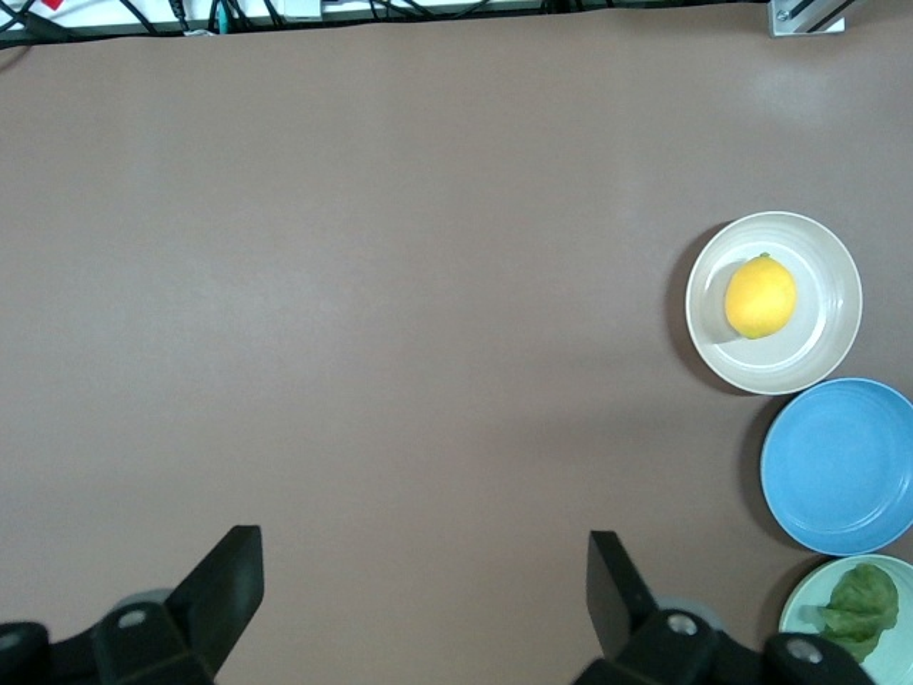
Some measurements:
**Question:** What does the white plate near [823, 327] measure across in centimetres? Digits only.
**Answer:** 19.4

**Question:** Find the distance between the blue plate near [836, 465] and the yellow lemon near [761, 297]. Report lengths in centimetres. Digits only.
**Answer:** 23.4

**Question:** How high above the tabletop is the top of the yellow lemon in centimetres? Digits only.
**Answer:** 7.0

